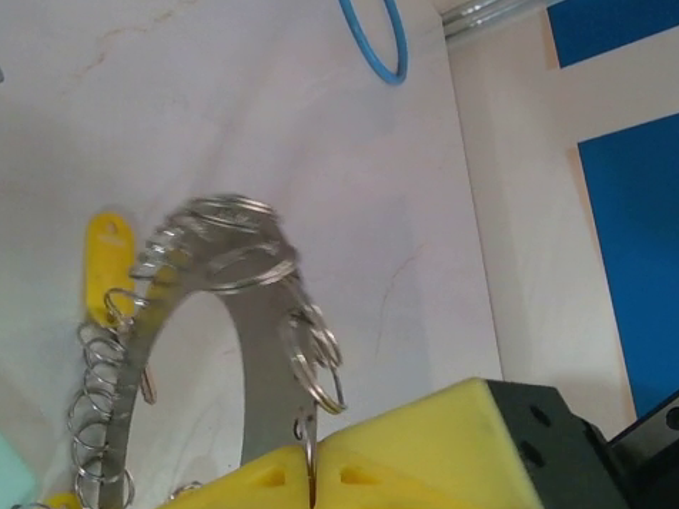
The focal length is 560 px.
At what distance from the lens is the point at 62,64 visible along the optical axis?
0.229 m

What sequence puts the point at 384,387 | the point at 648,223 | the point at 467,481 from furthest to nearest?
1. the point at 648,223
2. the point at 384,387
3. the point at 467,481

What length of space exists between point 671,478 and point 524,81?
75.6cm

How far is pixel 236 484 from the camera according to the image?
3.02 inches

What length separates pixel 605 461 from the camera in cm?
13.9

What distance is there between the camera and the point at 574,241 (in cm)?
73.2

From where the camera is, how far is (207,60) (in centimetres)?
31.7

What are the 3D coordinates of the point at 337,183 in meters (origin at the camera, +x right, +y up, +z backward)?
(-0.002, 0.053, -0.420)

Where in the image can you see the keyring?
(260,357)

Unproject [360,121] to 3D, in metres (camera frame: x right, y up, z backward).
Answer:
(0.017, 0.112, -0.480)

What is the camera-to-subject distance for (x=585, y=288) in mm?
715

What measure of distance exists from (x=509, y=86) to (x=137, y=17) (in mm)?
649

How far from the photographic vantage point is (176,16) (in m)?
0.301

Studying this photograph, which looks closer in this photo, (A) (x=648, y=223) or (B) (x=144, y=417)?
(B) (x=144, y=417)

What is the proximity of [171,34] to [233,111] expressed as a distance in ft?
0.175

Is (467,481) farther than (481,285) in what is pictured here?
No

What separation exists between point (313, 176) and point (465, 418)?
0.302 metres

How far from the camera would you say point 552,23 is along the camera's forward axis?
80.4 cm
